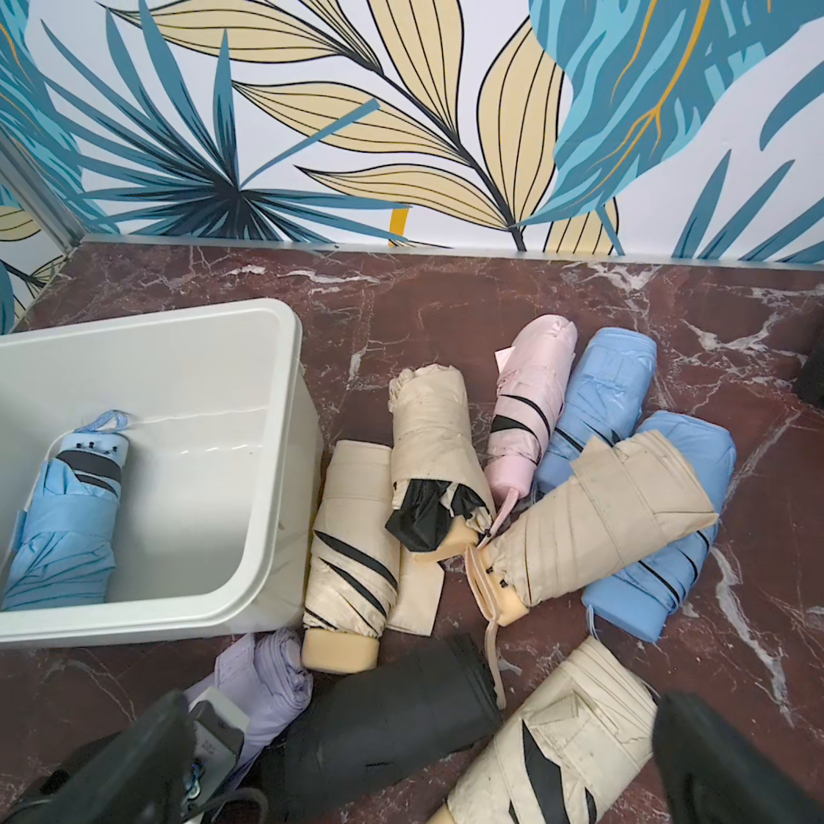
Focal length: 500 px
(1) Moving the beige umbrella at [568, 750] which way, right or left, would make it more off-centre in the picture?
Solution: Right.
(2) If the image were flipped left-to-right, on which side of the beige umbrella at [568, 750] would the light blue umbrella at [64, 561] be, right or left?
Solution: Right.
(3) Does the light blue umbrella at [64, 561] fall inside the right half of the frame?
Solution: No.
